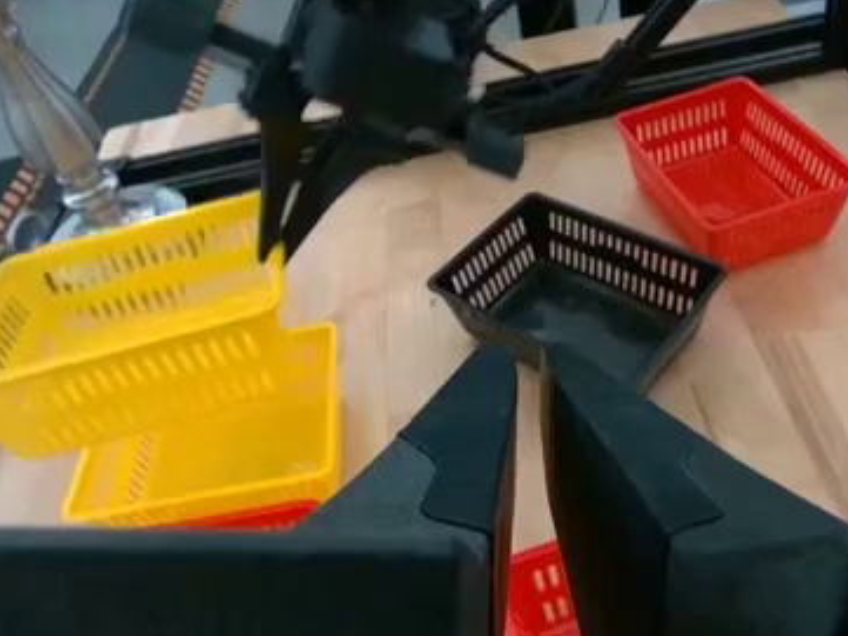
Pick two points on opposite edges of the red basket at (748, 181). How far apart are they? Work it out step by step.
Real size: about 15.9 cm
Edge pixels: (651, 106), (816, 241)
Size in pixels = sqrt((816 - 651)^2 + (241 - 106)^2) = 213 px
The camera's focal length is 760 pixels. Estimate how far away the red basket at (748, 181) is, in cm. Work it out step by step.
Distance from the camera = focal length * real size / size in pixels = 760 * 15.9 / 213 = 56.7 cm
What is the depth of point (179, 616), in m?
0.036
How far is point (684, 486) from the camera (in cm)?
6.4
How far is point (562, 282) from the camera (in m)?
0.541
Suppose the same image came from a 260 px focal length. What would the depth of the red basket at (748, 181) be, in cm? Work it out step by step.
Distance from the camera = focal length * real size / size in pixels = 260 * 15.9 / 213 = 19.4 cm
